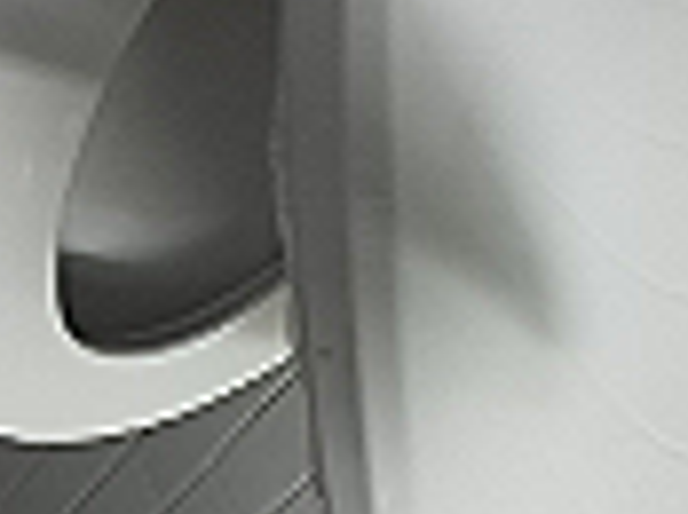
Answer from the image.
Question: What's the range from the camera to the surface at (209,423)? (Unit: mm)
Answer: 643 millimetres

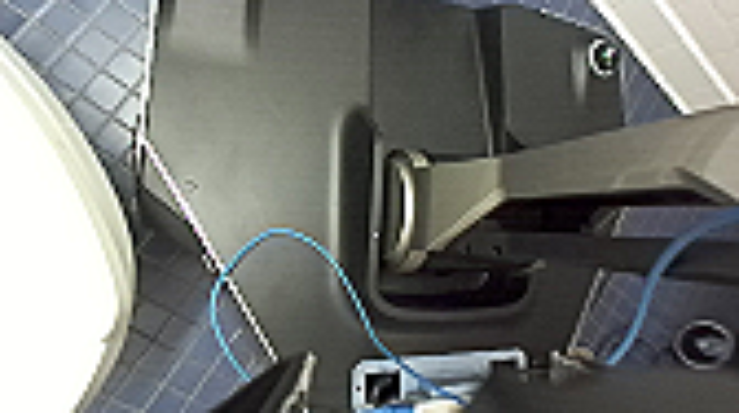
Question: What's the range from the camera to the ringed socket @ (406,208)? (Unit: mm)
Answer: 363 millimetres

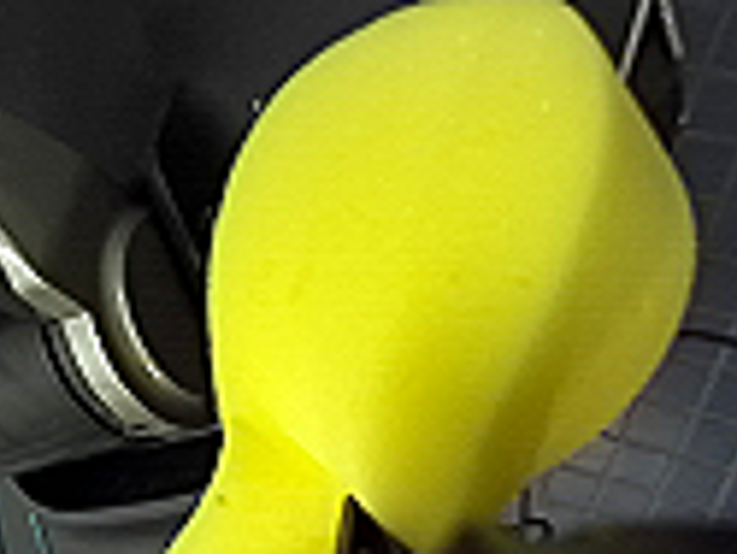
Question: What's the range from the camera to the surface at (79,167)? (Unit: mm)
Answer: 220 millimetres

